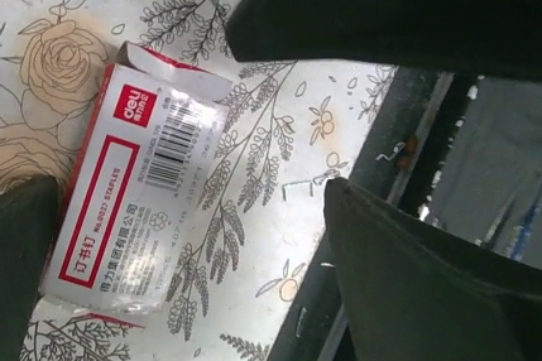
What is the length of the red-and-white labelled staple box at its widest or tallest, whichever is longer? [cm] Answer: 7.6 cm.
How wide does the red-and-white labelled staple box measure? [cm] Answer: 3.9 cm.
